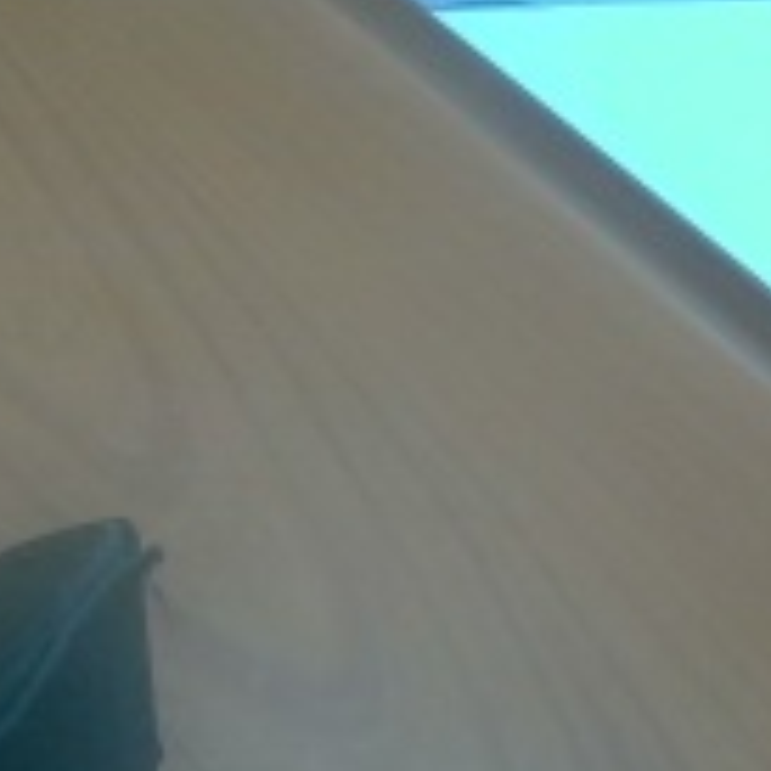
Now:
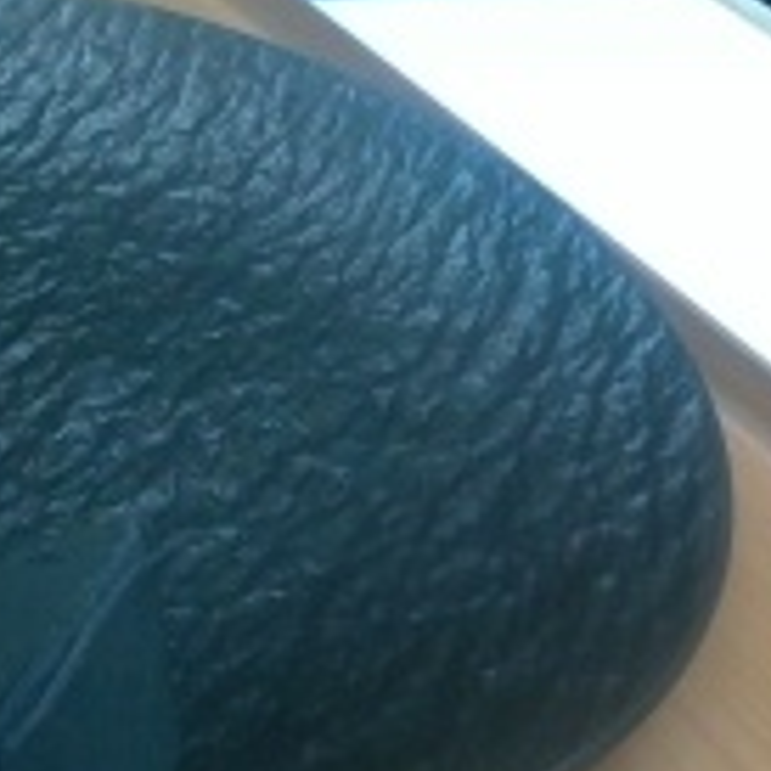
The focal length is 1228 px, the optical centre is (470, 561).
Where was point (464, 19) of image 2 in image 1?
[579, 30]
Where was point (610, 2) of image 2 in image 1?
[723, 16]
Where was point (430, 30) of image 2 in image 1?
[546, 41]
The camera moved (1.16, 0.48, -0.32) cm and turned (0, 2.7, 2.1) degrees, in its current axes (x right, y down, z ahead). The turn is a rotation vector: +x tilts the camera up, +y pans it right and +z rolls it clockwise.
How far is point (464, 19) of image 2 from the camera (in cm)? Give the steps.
In image 1: (579, 30)
Lens distortion: small
With the camera's turn undone = (579, 30) rotated by (0, -2.7, -2.1) degrees = (501, 29)
Parallax in x = 501 - 464 = 37 px
Pixels from centre = 501 - 470 = 31 px
Depth = (focal length · move right - pixels from centre · move ahead) / parallax = (1228 · 1.16 - 31 · (-0.32)) / 37 = (1424.48 - (-9.92)) / 37 = 1434.4 / 37 = 38.8 cm
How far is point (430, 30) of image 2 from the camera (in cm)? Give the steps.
In image 1: (546, 41)
Lens distortion: small
With the camera's turn undone = (546, 41) rotated by (0, -2.7, -2.1) degrees = (469, 40)
Parallax in x = 469 - 430 = 39 px
Pixels from centre = 469 - 470 = -1 px
Depth = (focal length · move right - pixels from centre · move ahead) / parallax = (1228 · 1.16 - (-1) · (-0.32)) / 39 = (1424.48 - 0.32) / 39 = 1424.16 / 39 = 36.5 cm
